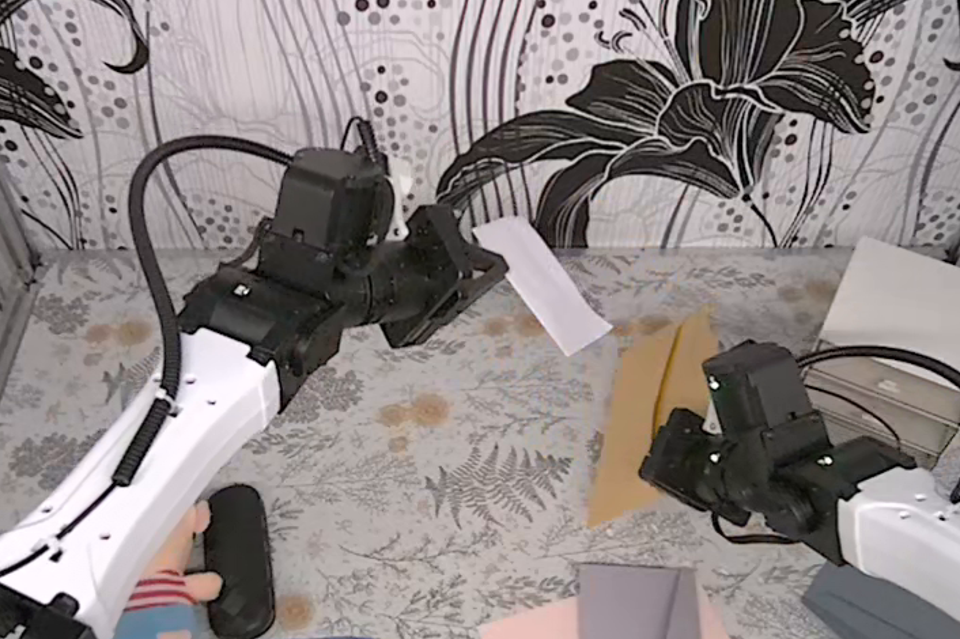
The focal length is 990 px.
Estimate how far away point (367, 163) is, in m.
0.654
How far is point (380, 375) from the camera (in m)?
1.117
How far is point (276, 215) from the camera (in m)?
0.614
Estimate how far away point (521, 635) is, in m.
0.924
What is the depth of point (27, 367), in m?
1.125
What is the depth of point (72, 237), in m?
1.248
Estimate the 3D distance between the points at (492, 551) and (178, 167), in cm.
58.2
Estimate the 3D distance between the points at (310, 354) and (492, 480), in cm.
48.3
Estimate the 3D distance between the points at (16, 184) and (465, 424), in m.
0.611
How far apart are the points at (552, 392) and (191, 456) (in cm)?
63.2
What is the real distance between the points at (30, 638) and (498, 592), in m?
0.575
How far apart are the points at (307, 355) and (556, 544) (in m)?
0.481
